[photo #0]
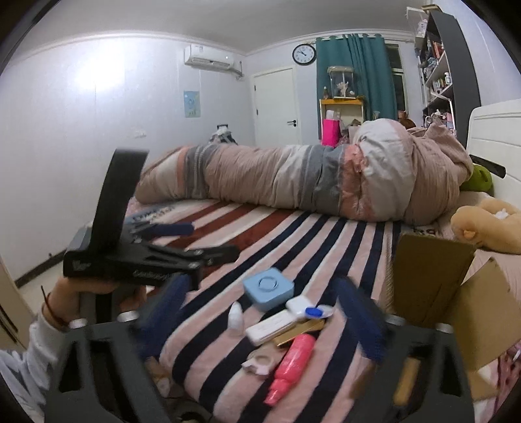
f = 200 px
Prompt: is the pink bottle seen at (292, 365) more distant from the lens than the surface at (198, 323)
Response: No

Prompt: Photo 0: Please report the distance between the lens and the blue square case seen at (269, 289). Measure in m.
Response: 0.364 metres

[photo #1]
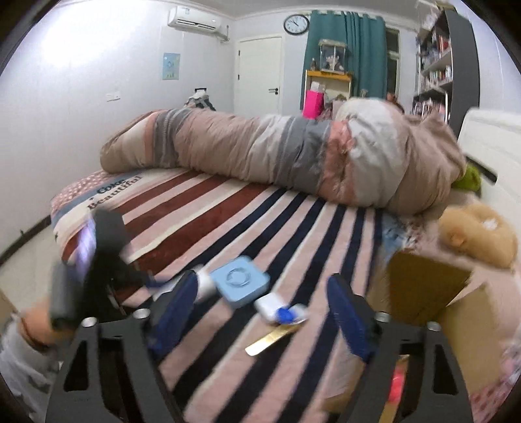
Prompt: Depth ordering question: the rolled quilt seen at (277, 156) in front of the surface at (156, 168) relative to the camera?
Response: Yes

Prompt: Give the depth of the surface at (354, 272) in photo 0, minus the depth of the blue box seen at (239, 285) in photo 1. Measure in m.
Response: 0.092 metres

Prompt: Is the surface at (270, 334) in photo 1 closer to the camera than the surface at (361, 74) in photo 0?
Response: Yes

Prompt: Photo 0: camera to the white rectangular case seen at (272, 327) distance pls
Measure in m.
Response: 0.292 metres

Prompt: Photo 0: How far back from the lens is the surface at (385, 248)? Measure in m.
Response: 0.485 metres

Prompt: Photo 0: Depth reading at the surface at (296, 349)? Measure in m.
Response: 0.238 metres

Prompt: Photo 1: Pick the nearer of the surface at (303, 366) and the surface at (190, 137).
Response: The surface at (303, 366)

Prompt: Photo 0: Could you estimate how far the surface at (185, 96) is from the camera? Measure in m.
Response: 2.279 metres

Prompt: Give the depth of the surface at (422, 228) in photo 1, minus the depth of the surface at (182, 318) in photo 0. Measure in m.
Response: 0.168 metres

